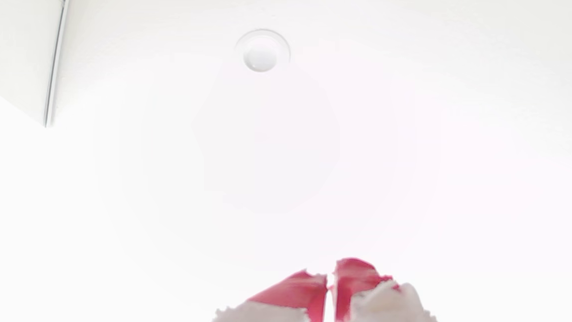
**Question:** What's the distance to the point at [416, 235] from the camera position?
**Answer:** 52.8cm

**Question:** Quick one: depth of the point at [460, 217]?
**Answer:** 53.0cm

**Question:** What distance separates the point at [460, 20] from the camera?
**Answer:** 56.6cm

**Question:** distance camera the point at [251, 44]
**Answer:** 56.8cm

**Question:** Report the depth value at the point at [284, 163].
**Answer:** 54.5cm

